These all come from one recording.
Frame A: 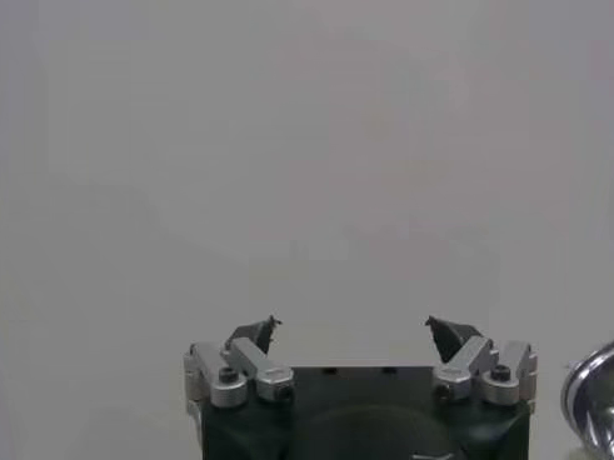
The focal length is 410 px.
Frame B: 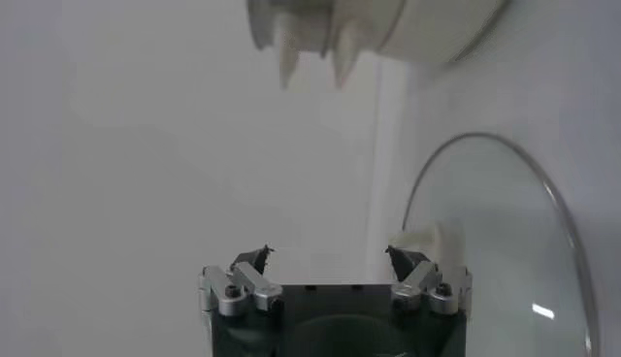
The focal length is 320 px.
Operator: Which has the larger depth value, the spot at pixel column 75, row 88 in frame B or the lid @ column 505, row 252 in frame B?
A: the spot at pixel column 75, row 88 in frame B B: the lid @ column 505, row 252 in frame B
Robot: A
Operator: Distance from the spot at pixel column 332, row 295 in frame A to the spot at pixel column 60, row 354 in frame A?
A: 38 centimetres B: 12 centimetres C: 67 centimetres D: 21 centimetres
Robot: A
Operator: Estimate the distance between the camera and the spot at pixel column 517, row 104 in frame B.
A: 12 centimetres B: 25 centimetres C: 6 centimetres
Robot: B
